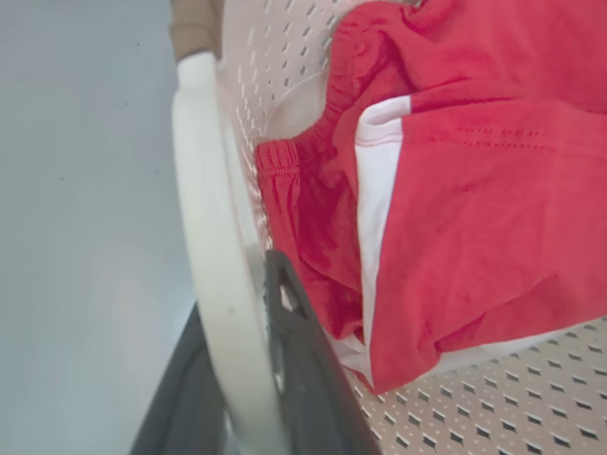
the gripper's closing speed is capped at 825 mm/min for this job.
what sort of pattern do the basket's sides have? rows of small holes
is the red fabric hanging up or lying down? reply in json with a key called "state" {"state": "lying down"}
Tell me how far into the scene the point seen at (525, 170) sits, measured from the camera. [inches] 5.4
Is the spot at (156, 284) nearer the camera than the spot at (533, 432), or is it the reverse? spot at (533, 432)
what is distance of the spot at (33, 177) to the camera
[inches] 15.1
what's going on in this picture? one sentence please a close-up from above shows red and white clothing in a light-colored basket with lots of holes, next to a plain grey surface, with a dark gripper at the bottom edge.
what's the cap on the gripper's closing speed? 825 mm/min
